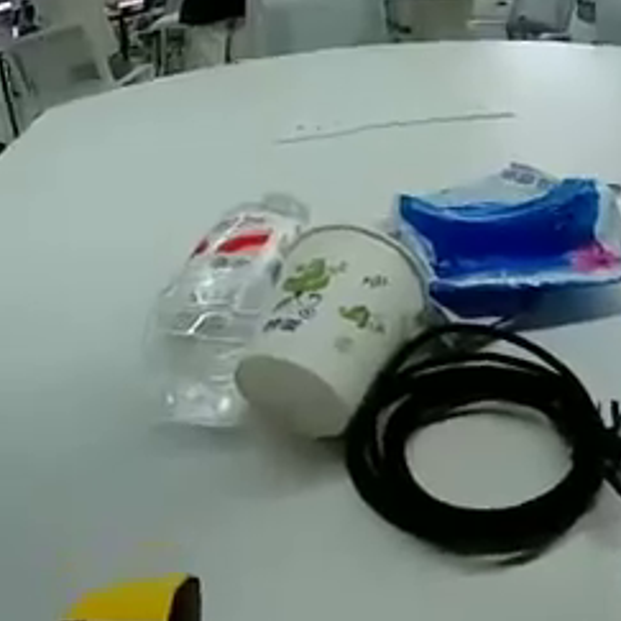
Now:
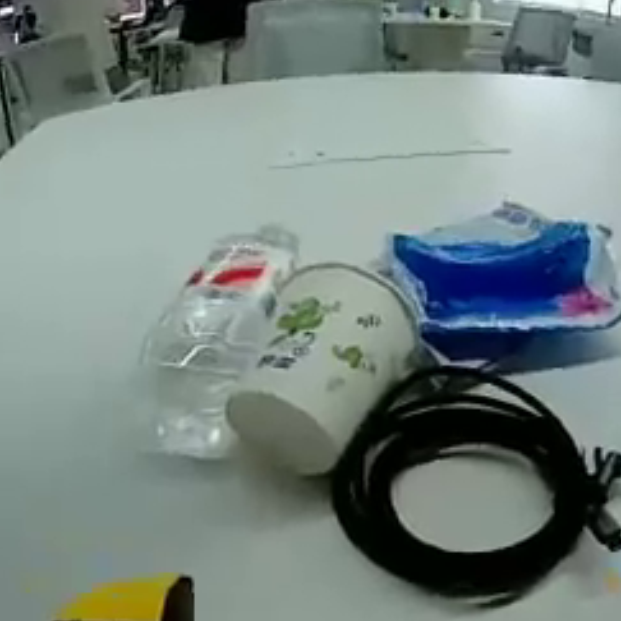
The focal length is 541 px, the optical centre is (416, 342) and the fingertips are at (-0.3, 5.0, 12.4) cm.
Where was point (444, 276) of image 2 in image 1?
[452, 235]
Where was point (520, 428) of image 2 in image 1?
[534, 383]
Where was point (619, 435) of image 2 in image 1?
out of view
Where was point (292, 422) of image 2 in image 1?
[303, 386]
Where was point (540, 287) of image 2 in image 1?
[550, 243]
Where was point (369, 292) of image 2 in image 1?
[376, 253]
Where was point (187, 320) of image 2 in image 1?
[195, 290]
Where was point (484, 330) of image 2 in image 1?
[494, 287]
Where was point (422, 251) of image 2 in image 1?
[429, 212]
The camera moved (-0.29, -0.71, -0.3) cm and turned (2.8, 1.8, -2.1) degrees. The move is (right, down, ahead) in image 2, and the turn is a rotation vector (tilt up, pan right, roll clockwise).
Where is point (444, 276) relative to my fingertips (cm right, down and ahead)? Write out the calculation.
Same point in image 1: (452, 235)
Lens distortion: too large to triangulate
Estimated depth ≈ 31.1 cm
Right of the camera = (x − centre x) × depth / focal length = (444 − 416) × 31.1 / 541 = 1.6 cm
Down from the camera = (y − centre y) × depth / focal length = (276 − 342) × 31.1 / 541 = -3.8 cm
Offset = (right, down, depth) − fingertips = (1.6, -3.8, 31.1) − (-0.3, 5.0, 12.4) = (1.9, -8.8, 18.7) cm
If I closed now, would that point be between the fingertips? no
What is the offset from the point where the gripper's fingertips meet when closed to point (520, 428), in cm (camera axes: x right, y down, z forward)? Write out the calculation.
Same point in image 1: (534, 383)
Lens distortion: small
Corrected for the turn = (534, 383) rotated by (-2.8, -1.8, 2.1) degrees = (515, 413)
Shift in y = 413 − 428 = -15 px
Pixels from centre = 413 − 342 = 71 px
Depth = (focal length × move down − pixels from centre × move ahead) / shift = (541 × (-0.71) − 71 × (-0.3)) / (-15) = (-384.11 − (-21.3)) / (-15) = -362.81 / (-15) = 24.2 cm
Right of the camera ≈ 4.8 cm
Down from the camera ≈ 3.9 cm
Offset = (right, down, depth) − fingertips = (4.8, 3.9, 24.2) − (-0.3, 5.0, 12.4) = (5.1, -1.1, 11.8) cm
If I closed now, would that point be between the fingertips? no
